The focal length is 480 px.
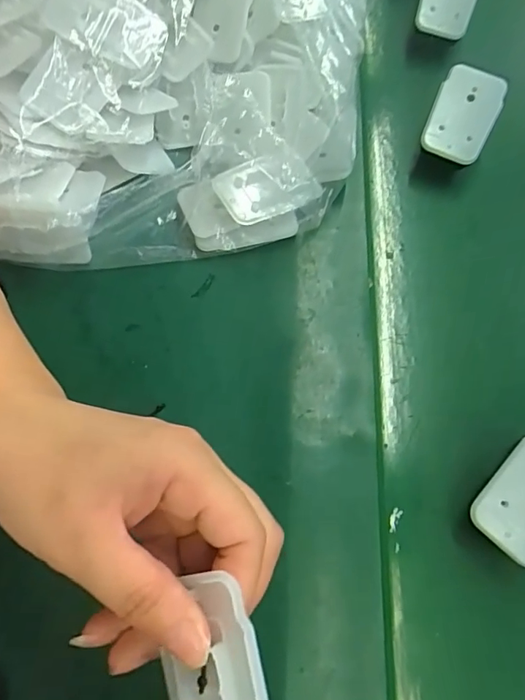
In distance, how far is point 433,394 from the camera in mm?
299

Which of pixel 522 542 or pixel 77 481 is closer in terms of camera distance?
pixel 77 481

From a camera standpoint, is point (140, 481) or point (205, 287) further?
point (205, 287)

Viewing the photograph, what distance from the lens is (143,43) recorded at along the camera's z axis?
30.6 cm

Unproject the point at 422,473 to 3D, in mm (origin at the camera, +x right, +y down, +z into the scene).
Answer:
(91, 70, 275)

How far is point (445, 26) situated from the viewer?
36.5cm

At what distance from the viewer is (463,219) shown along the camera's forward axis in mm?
352

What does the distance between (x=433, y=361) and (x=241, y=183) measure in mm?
169

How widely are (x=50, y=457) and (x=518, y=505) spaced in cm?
22.0

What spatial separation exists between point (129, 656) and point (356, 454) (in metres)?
0.15

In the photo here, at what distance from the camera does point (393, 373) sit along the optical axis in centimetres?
29.9

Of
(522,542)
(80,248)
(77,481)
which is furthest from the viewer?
(80,248)

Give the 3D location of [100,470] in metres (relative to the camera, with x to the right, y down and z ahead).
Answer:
(-0.053, 0.039, 0.157)

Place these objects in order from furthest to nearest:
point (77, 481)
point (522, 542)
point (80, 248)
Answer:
point (80, 248), point (522, 542), point (77, 481)

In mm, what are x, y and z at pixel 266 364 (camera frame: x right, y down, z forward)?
(2, 9, 292)

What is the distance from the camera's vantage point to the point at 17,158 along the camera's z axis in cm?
28.3

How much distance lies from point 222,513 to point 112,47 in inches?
11.60

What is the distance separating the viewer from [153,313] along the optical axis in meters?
0.30

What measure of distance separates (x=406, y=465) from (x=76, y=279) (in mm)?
233

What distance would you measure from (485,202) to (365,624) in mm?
298

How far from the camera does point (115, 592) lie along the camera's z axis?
6.07 inches

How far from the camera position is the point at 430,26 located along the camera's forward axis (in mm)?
364

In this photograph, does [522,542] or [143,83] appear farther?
[143,83]
